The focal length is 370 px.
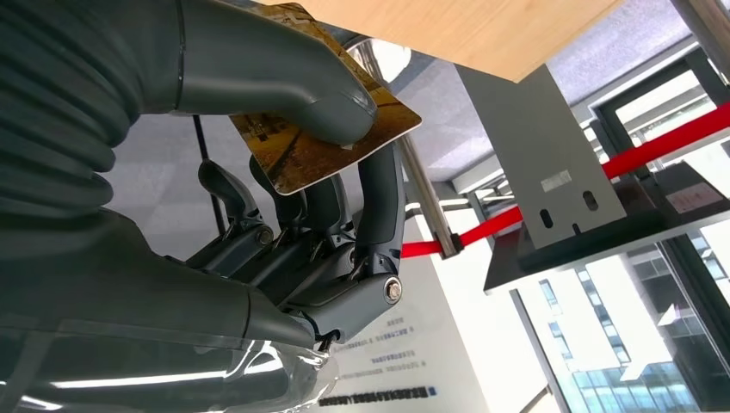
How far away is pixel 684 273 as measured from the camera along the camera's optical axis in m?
2.848

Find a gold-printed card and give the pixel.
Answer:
(301, 163)

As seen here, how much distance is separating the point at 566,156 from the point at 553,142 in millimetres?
47

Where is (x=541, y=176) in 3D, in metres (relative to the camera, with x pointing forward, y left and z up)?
(0.921, -0.441, 0.086)

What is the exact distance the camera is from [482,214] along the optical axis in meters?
3.786

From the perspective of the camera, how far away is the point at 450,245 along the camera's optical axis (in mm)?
1350

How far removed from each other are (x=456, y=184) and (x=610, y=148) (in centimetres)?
133.6

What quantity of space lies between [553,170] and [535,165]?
1.76 inches

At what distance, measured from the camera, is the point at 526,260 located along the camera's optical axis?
90.5 centimetres

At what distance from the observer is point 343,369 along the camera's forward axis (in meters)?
3.926

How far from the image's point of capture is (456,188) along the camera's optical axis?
12.149 ft

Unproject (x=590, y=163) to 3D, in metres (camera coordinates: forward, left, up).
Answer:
(0.861, -0.529, 0.113)

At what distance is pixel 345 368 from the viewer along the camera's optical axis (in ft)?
12.829

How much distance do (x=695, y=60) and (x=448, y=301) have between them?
2.639m

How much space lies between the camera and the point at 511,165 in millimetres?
968
